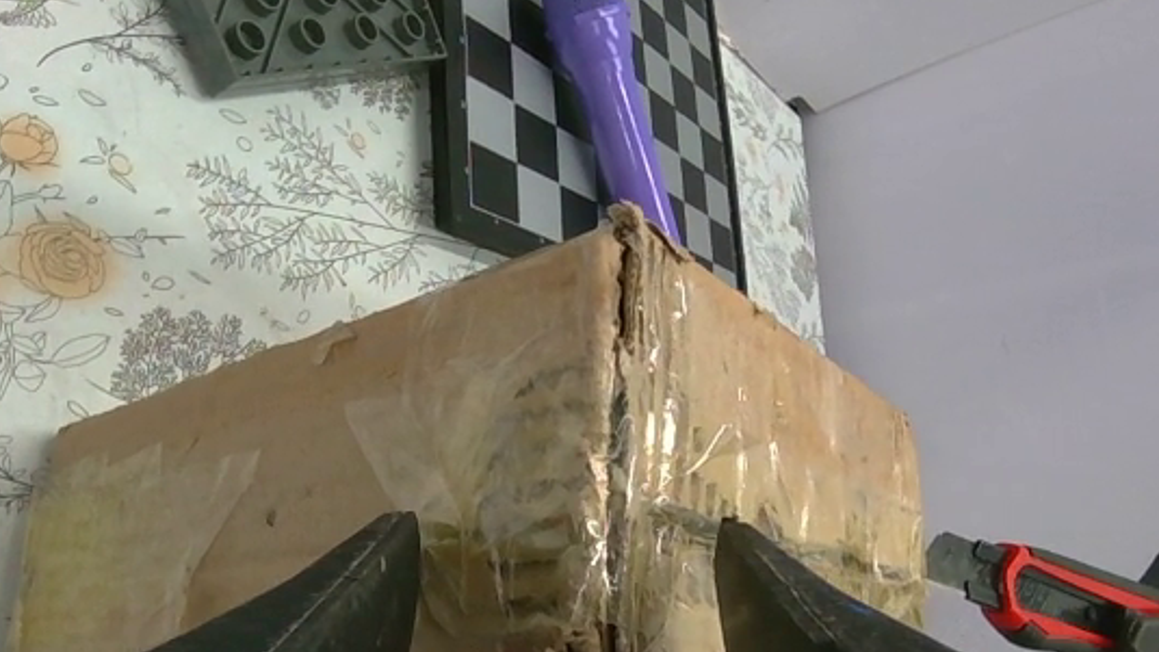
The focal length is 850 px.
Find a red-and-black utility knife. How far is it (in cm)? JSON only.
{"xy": [1060, 605], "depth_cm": 28.3}
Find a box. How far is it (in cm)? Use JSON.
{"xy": [570, 410], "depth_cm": 13.5}
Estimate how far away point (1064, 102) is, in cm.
77.3
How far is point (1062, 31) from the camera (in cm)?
78.2
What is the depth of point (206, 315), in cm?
31.9
